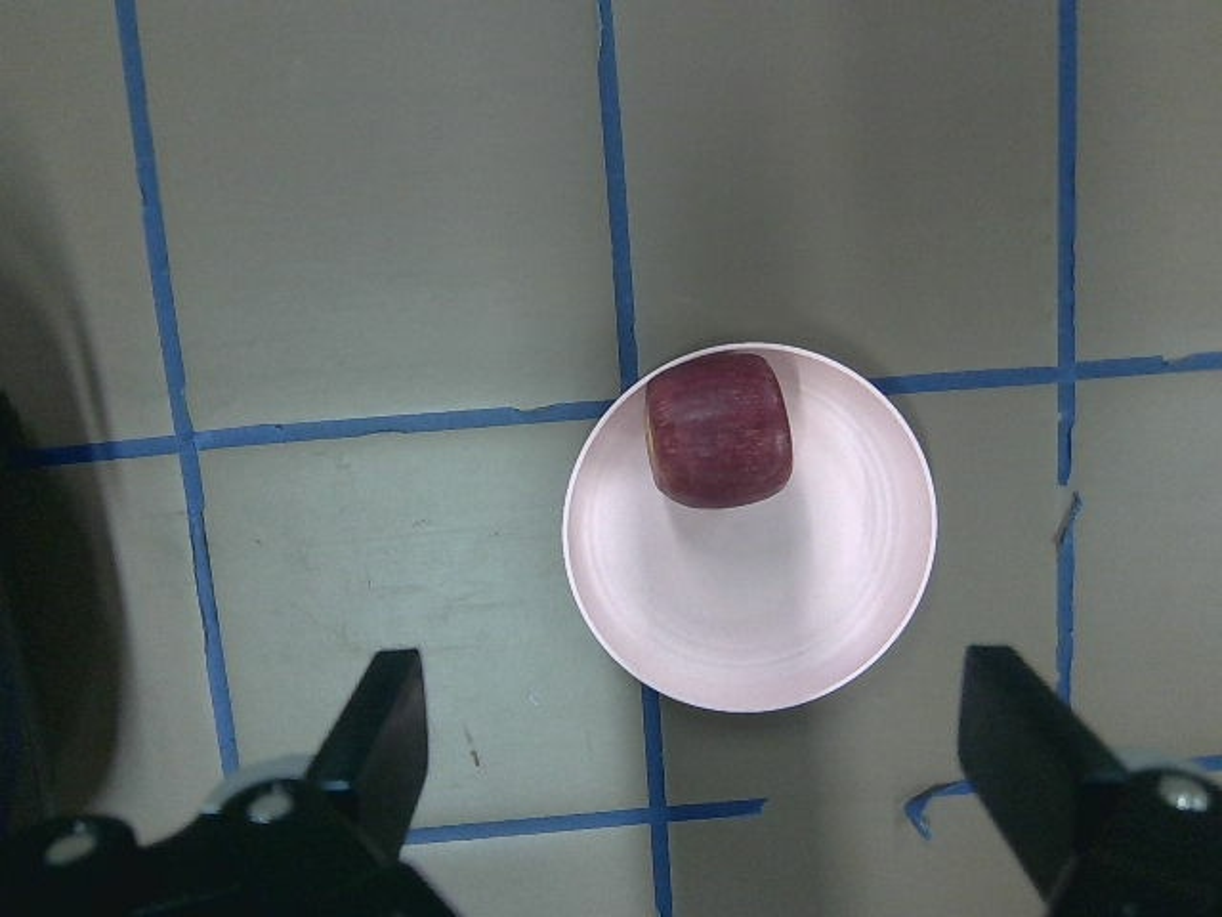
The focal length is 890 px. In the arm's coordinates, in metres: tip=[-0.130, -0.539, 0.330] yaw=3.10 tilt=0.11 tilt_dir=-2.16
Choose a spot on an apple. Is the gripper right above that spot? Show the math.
Apple: pixel (718, 444)
Going straight down, the gripper lands at: (629, 460)
Gap right in the picture ~ 0.038 m
Gap up in the picture ~ 0.015 m
Picture right, in the arm's axes = (cos(yaw), sin(yaw)) = (cos(3.10), sin(3.10)) = (-0.999, 0.042)
Picture up, in the arm's axes = (-sin(yaw), cos(yaw)) = (-0.042, -0.999)
Move = gap right * picture right + gap up * picture up = 0.038 * (-0.999, 0.042) + 0.015 * (-0.042, -0.999) = (-0.039, -0.013) m
Goal = tip + move = (-0.130, -0.539) + (-0.039, -0.013) = (-0.169, -0.552) m
Length of the move = sqrt((-0.039)**2 + (-0.013)**2) = 0.041 m
Lined up (within 0.02 m)? 0.041 >= 0.02, so no
